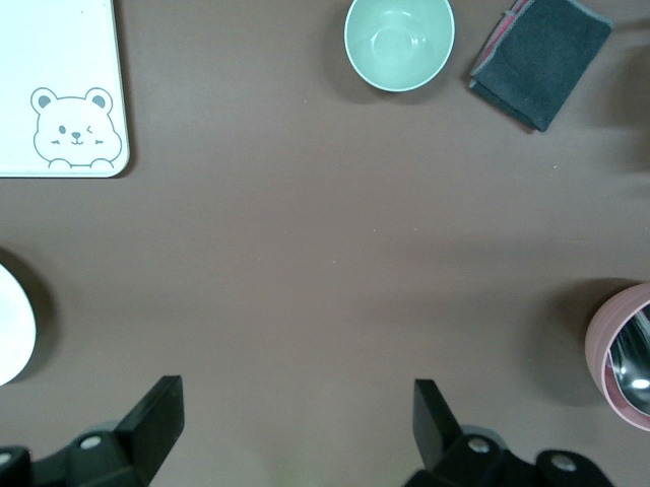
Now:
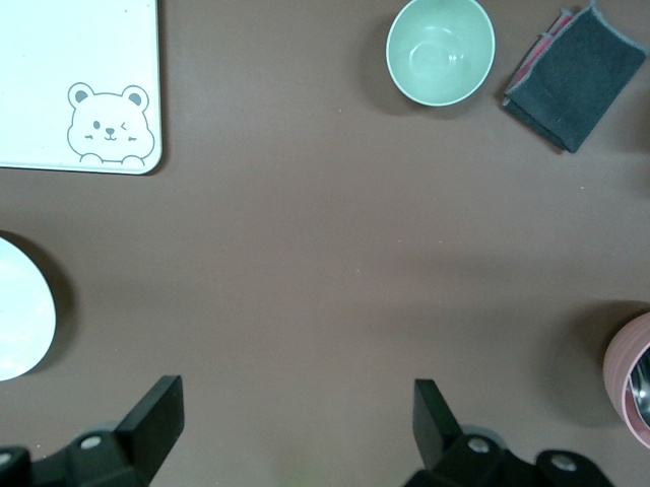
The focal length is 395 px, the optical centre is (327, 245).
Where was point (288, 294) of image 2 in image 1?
[267, 289]
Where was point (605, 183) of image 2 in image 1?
[578, 160]
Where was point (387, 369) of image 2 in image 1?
[370, 359]
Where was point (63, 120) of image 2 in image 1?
[28, 126]
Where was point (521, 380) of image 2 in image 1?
[505, 363]
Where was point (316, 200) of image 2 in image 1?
[287, 193]
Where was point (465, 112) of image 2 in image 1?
[432, 96]
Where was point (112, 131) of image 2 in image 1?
[78, 135]
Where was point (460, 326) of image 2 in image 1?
[440, 312]
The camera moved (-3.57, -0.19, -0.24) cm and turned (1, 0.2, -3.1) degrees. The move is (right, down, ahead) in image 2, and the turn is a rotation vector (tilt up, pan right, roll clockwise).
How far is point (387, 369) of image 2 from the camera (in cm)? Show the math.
Same point in image 1: (370, 359)
Lens distortion: small
Without the rotation = (370, 359) rotated by (-1, -0.2, 3.1) degrees = (362, 369)
Shift in x = 362 - 387 = -25 px
Pixels from centre = 362 - 327 = 35 px
Depth = (focal length · move right - pixels from centre · move ahead) / shift = (395 · (-3.57) - 35 · (-0.24)) / (-25) = (-1410.15 - (-8.4)) / (-25) = -1401.75 / (-25) = 56.1 cm
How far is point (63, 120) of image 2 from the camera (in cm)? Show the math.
Same point in image 1: (28, 126)
Lens distortion: small
Without the rotation = (28, 126) rotated by (-1, -0.2, 3.1) degrees = (34, 117)
Shift in x = 34 - 63 = -29 px
Pixels from centre = 34 - 327 = -293 px
Depth = (focal length · move right - pixels from centre · move ahead) / shift = (395 · (-3.57) - (-293) · (-0.24)) / (-29) = (-1410.15 - 70.32) / (-29) = -1480.47 / (-29) = 51.1 cm
